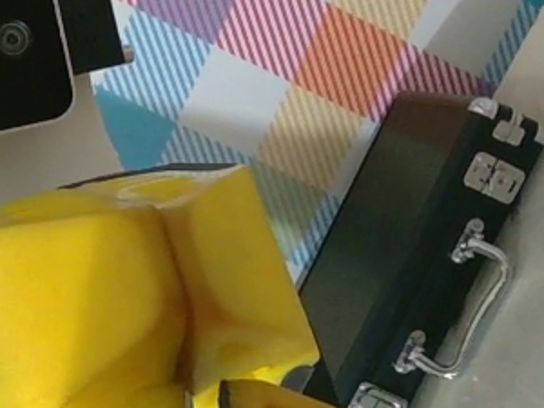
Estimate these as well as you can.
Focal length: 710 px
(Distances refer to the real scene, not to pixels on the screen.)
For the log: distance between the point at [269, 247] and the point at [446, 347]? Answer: 490 mm.
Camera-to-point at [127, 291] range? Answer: 85 mm.
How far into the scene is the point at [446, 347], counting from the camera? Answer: 565 mm.
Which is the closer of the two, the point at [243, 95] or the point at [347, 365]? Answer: The point at [347, 365].
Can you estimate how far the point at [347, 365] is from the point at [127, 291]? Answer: 498 mm.
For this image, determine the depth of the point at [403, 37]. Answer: 727 mm.
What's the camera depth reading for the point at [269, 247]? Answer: 104 mm.
